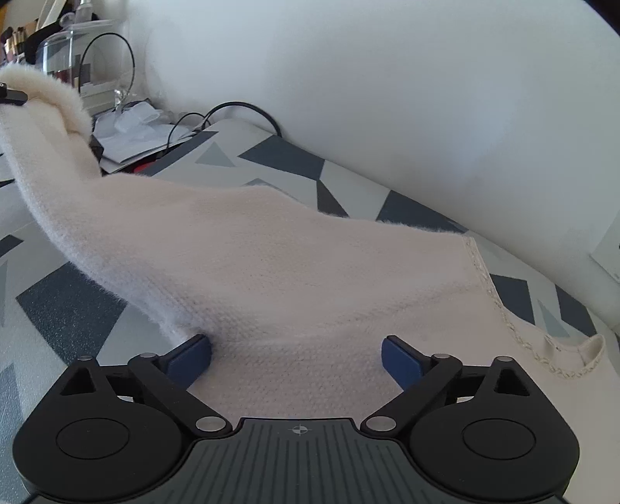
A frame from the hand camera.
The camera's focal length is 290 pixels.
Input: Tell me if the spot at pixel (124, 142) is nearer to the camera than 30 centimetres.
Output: No.
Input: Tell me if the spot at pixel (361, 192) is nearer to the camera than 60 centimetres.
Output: Yes.
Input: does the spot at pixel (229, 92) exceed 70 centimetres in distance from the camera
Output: No.
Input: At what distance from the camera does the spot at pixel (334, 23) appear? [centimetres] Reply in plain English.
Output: About 27.3 centimetres from the camera.
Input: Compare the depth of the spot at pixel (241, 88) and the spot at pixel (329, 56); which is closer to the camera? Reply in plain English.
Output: It's the spot at pixel (329, 56).
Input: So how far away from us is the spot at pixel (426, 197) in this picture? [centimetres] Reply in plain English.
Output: Close to 35.3 centimetres.
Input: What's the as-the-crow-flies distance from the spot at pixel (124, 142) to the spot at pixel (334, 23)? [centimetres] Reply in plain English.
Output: About 36.5 centimetres apart.
